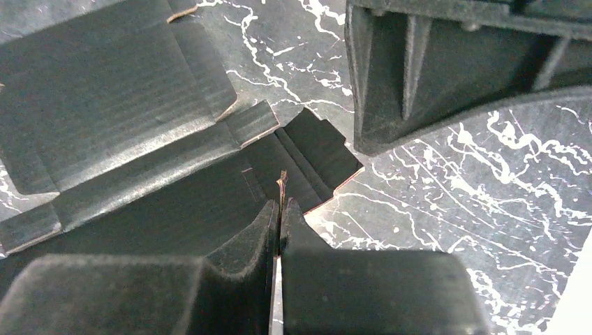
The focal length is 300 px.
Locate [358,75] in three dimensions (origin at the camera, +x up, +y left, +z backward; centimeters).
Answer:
(3.9, -2.5, -12.4)

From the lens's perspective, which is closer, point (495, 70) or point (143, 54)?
point (495, 70)

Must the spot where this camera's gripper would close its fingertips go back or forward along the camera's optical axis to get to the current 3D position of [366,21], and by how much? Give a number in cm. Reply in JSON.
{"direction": "back", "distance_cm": 4.2}

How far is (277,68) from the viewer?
25.2 centimetres

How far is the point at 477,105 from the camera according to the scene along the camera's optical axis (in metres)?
0.10

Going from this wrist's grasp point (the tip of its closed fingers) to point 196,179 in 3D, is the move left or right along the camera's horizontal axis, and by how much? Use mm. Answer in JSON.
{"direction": "left", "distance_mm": 77}

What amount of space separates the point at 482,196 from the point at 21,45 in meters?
0.43

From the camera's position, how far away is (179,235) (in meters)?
0.24

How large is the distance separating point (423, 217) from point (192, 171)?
23.3 cm

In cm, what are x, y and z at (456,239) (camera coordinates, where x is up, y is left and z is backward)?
(-7.5, -17.7, -33.2)

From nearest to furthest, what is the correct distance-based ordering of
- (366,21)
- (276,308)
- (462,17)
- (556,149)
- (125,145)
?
(462,17) → (366,21) → (125,145) → (276,308) → (556,149)

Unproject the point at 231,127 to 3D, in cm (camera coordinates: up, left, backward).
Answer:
(3.5, 5.3, -24.8)

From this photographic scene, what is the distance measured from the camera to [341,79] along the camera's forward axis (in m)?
0.27

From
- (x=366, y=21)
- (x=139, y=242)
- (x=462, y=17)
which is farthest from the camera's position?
(x=139, y=242)

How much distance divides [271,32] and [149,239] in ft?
0.64

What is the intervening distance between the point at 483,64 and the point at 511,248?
35.1 cm

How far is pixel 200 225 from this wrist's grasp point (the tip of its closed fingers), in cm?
12.3

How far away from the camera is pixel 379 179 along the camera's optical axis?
294mm

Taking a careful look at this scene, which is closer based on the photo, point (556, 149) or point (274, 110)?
point (274, 110)

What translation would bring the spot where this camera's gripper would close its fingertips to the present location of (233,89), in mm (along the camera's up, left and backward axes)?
(79, 40, -79)

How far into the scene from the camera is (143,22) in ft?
0.72

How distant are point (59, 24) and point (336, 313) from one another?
0.27m

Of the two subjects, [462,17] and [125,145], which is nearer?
[462,17]

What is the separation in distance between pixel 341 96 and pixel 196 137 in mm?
130

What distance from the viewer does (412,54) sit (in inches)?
4.12

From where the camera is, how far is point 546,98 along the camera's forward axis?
3.33 inches

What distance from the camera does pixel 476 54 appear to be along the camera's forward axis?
0.317 feet
